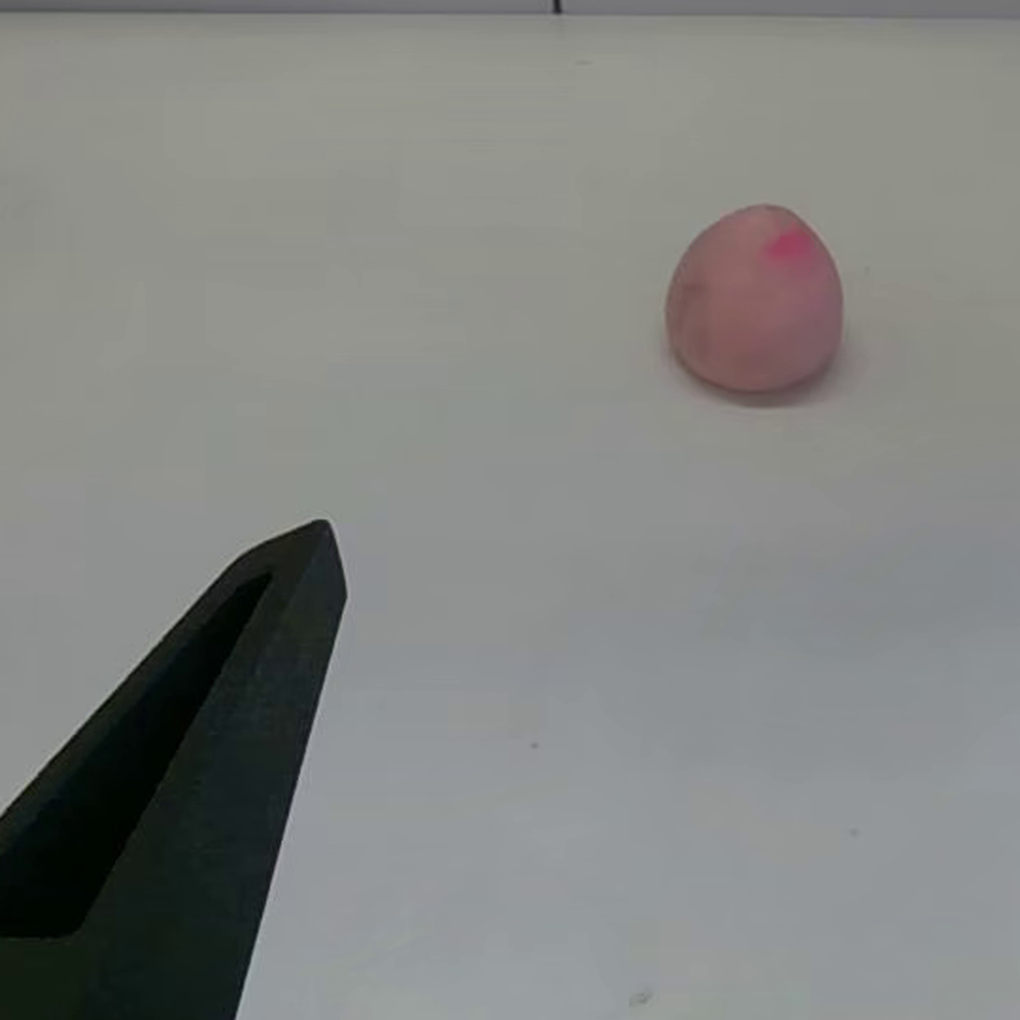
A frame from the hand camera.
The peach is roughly 59 millimeters across.
